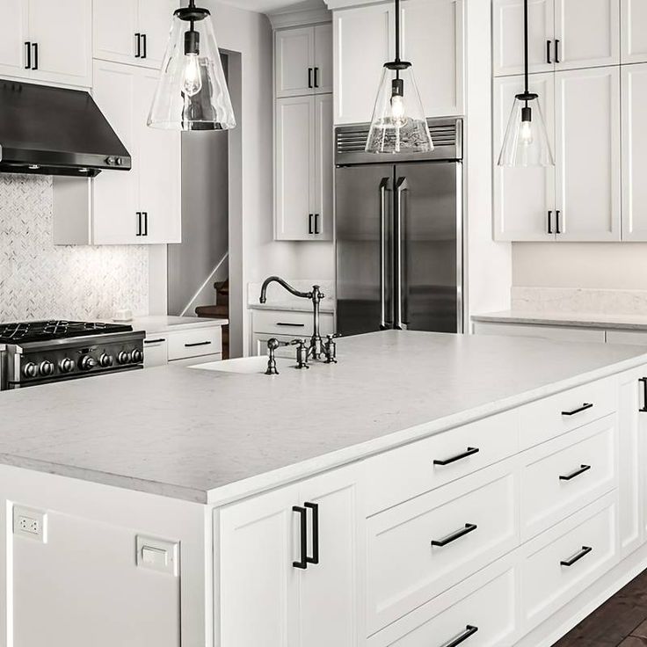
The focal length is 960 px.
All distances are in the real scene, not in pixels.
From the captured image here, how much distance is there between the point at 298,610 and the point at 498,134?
4.31 m

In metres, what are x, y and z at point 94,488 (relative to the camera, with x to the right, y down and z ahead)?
(-0.47, 0.34, 1.96)

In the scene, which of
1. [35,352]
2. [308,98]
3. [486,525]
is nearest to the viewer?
[486,525]

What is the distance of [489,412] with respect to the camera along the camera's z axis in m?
2.73

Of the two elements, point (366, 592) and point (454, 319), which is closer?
point (366, 592)

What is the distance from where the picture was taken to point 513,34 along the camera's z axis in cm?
571

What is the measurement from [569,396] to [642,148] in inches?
103

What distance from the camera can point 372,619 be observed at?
2.29 m

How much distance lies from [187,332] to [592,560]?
289 centimetres

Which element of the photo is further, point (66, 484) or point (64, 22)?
point (64, 22)

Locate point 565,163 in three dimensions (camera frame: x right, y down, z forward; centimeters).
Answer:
(141, -93, 559)

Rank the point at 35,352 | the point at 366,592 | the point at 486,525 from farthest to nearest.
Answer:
the point at 35,352, the point at 486,525, the point at 366,592

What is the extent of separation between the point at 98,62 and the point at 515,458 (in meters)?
3.52

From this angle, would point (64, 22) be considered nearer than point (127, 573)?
No

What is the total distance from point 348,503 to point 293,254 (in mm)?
4871

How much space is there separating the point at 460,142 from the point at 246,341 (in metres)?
2.04

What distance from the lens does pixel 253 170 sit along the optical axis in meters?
6.63

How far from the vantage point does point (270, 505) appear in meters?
1.93

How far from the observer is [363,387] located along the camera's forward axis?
2990 millimetres

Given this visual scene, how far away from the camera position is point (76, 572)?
2018mm

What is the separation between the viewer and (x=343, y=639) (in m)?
2.18

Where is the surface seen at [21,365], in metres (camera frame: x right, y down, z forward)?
(-1.40, 0.19, 4.46)

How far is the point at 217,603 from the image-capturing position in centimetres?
179
